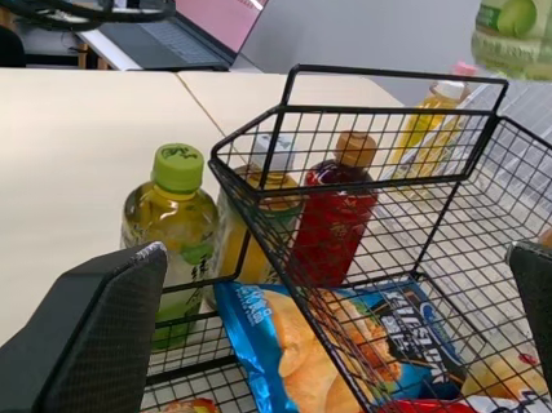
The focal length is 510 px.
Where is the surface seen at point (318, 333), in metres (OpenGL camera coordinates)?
(0.015, -0.045, -0.177)

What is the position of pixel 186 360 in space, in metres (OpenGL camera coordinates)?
(-0.062, -0.109, -0.356)

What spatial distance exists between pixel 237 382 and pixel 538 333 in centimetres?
29.1

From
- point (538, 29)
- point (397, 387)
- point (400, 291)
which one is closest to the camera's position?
point (538, 29)

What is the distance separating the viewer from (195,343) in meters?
0.342

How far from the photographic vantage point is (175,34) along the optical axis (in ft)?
4.262

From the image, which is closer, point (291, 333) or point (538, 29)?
point (538, 29)

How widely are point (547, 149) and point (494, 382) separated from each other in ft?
0.518

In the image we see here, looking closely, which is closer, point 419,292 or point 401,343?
point 401,343

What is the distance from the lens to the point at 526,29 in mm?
238

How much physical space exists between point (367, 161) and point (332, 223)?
5.3 centimetres

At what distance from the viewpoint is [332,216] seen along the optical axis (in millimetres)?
376

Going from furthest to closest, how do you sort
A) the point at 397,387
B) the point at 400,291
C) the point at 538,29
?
the point at 400,291, the point at 397,387, the point at 538,29

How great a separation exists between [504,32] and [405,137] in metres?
0.410

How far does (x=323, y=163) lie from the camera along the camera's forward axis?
38.4 cm

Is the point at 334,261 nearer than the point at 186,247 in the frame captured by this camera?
No

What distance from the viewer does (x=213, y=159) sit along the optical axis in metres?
0.254

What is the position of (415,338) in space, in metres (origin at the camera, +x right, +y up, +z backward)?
(0.090, -0.085, -0.317)

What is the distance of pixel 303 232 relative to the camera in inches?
15.32

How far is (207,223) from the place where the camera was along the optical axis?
1.041ft

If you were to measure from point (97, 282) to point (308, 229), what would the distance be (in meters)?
0.316

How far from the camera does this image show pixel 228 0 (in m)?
1.256

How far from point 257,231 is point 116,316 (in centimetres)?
13.9
